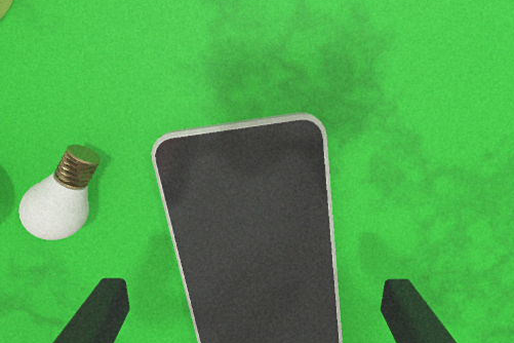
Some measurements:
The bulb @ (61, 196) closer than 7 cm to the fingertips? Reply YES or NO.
NO
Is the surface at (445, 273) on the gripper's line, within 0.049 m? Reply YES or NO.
NO
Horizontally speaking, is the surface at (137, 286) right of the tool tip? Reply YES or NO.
NO
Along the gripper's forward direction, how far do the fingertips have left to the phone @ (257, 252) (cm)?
5 cm.
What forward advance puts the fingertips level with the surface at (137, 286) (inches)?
Approximately 2 in.
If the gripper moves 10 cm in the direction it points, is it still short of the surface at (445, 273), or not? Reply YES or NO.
NO
